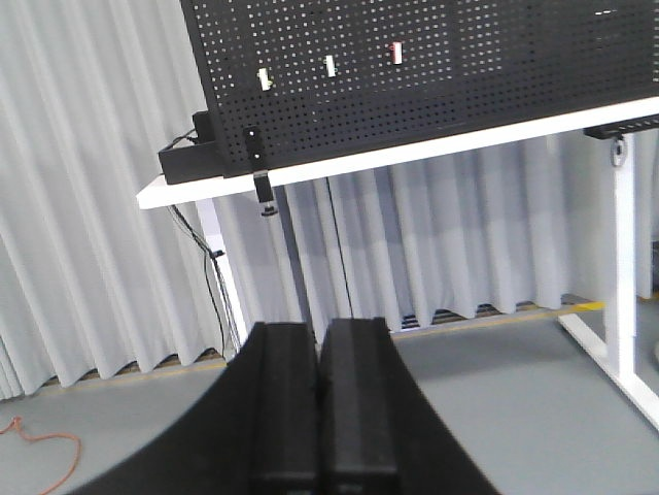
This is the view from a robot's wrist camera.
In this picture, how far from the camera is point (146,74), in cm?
It's roughly 166.2 cm from the lens.
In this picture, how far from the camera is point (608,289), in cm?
It's roughly 142.5 cm from the lens.
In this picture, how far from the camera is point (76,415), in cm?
It's roughly 178.5 cm from the lens.
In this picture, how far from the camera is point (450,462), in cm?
It's roughly 7.2 cm from the lens.
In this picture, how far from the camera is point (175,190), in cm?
It's roughly 103.3 cm from the lens.
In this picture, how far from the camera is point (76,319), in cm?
It's roughly 193.6 cm from the lens.
